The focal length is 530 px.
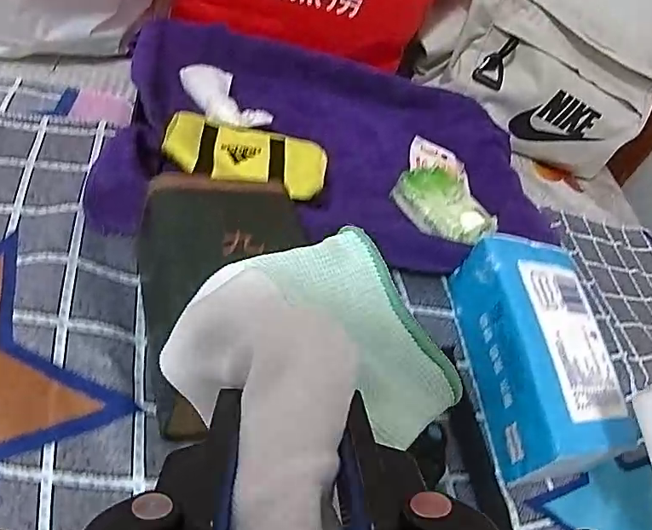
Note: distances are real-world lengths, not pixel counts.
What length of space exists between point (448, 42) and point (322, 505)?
0.516m

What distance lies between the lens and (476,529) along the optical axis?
0.070 metres

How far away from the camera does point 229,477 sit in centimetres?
8.0

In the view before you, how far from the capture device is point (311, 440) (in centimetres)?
8.7

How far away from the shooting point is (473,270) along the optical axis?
0.351m

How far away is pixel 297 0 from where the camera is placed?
42.3 cm

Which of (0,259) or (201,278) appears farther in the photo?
(0,259)

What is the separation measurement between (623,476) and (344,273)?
329 mm

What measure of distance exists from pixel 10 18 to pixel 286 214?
265 mm

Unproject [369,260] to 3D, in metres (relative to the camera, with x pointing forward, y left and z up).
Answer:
(0.155, -0.013, 0.001)

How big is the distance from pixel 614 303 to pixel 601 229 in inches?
4.80

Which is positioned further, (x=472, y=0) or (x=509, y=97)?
(x=509, y=97)

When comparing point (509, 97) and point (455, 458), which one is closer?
point (455, 458)

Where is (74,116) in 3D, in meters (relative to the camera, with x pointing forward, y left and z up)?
(0.341, 0.182, 0.110)

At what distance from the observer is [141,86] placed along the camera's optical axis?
0.333 meters

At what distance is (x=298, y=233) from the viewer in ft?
0.876

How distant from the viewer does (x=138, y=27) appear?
16.02 inches

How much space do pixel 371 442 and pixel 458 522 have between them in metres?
0.023

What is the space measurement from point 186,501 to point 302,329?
0.047 m

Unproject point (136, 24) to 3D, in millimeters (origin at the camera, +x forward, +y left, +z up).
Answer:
(402, 162, 212)

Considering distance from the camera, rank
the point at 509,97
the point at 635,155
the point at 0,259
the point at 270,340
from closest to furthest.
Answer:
1. the point at 270,340
2. the point at 0,259
3. the point at 509,97
4. the point at 635,155

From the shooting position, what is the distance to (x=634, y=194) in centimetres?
78.4

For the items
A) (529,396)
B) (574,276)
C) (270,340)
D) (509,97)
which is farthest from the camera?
(509,97)
